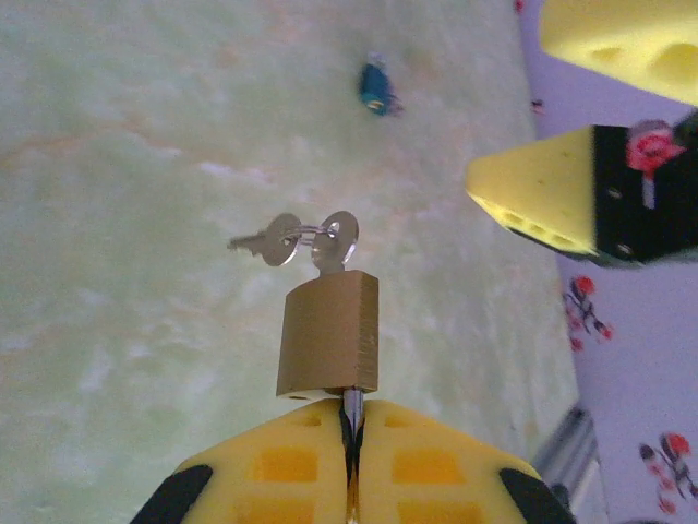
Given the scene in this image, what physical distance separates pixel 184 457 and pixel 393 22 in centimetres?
33.1

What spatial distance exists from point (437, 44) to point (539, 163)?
0.267 meters

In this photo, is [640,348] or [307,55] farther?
[640,348]

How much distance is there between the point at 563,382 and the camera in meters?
0.564

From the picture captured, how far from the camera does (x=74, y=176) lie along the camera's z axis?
0.467ft

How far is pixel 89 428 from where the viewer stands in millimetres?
135

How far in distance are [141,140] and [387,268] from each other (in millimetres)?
165

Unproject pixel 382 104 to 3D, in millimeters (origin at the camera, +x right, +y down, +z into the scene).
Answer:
(22, -105, 287)

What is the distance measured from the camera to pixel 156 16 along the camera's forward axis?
0.175 meters

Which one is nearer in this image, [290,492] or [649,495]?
[290,492]

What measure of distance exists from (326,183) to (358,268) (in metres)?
0.052

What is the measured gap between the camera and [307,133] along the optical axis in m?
0.237

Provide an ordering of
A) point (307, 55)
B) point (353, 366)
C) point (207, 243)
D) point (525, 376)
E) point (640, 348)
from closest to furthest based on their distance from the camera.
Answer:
point (353, 366), point (207, 243), point (307, 55), point (525, 376), point (640, 348)

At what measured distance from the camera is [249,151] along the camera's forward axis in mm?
203

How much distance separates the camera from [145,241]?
158 mm

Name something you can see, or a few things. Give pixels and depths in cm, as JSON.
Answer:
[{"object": "brass padlock", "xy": [329, 333], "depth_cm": 8.5}, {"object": "silver key", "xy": [336, 241], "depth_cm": 10.2}]

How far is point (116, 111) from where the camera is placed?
157 mm

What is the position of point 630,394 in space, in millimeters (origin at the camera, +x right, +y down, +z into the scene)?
(413, 195, 622)
